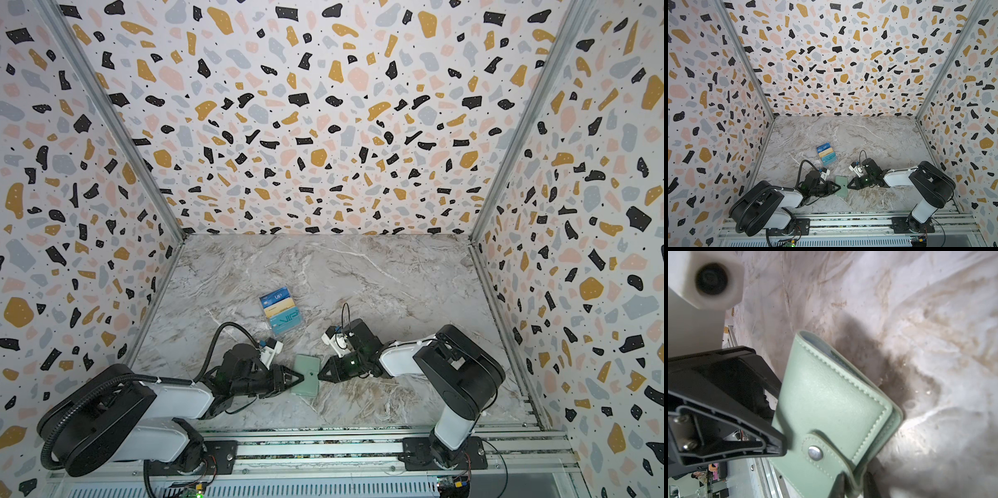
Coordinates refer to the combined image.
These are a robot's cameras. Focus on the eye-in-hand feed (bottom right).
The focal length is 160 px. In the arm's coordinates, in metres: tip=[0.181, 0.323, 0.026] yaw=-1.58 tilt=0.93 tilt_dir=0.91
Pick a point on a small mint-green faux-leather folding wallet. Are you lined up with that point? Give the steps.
Small mint-green faux-leather folding wallet: at (827, 402)
Where the gripper would land, going straight down: (852, 481)
Offset right in the picture ≈ -0.002 m
Offset up in the picture ≈ 0.044 m
Picture right, in the arm's axes = (cos(yaw), sin(yaw)) = (cos(-1.58), sin(-1.58)) = (-0.009, -1.000)
Picture up, in the arm's axes = (-sin(yaw), cos(yaw)) = (1.000, -0.009)
Move = offset right * picture right + offset up * picture up = -0.002 * (-0.009, -1.000) + 0.044 * (1.000, -0.009) = (0.044, 0.002) m
Target = tip + move = (0.181, 0.323) + (0.044, 0.002) = (0.225, 0.325) m
Distance to move = sqrt(0.044^2 + 0.002^2) = 0.044 m
Lined up (within 0.02 m)? 0.044 >= 0.02, so no
